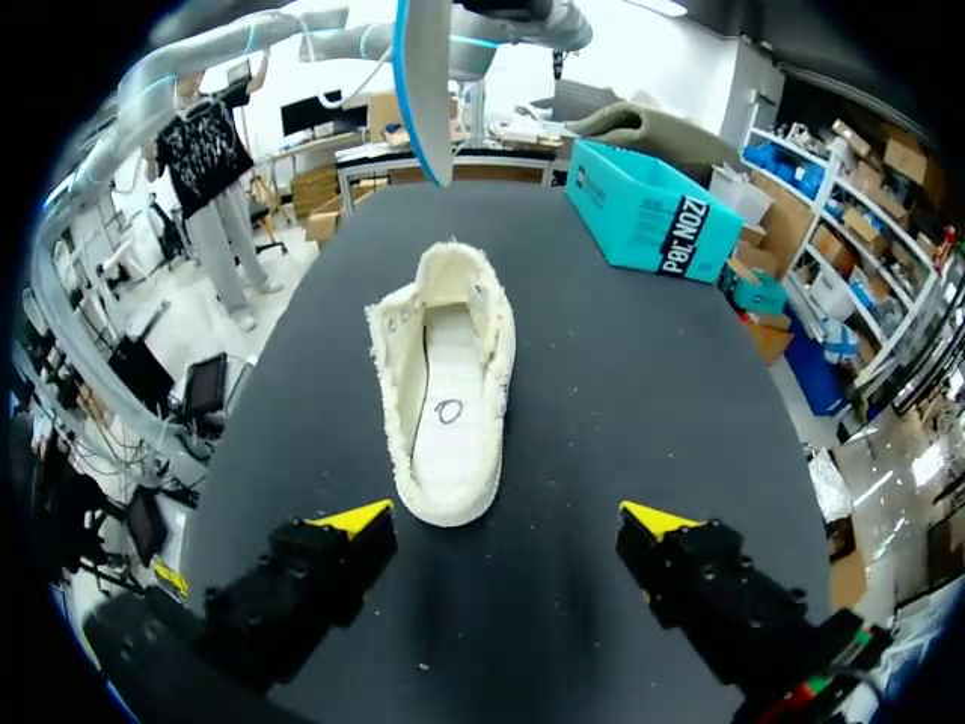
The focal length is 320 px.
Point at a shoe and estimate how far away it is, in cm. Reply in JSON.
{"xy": [447, 392], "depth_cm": 27.3}
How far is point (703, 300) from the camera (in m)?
0.432
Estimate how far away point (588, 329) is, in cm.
35.6
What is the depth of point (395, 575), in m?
0.190
